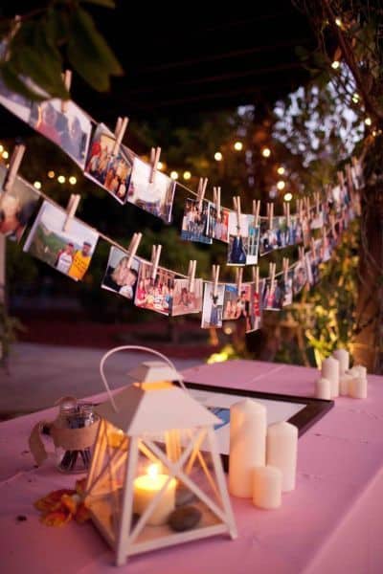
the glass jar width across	0.09 metres
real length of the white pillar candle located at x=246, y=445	0.19 metres
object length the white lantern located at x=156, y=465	0.33 metres
